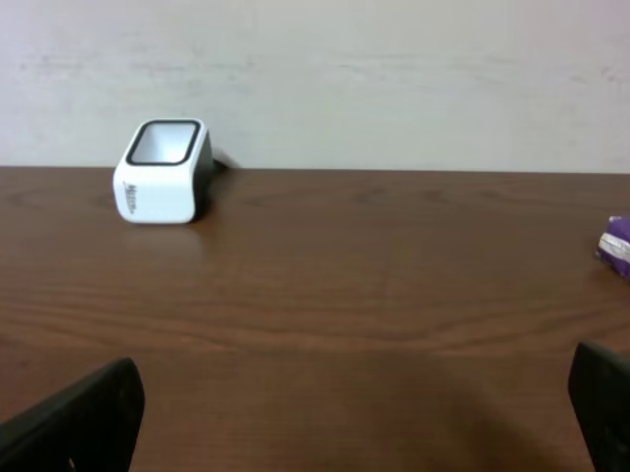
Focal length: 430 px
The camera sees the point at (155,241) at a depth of 0.462 m.
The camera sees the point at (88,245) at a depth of 0.462 m.
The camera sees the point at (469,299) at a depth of 0.364 m.
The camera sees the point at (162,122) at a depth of 0.526 m.
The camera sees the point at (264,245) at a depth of 0.449 m.
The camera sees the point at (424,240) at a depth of 0.445 m.
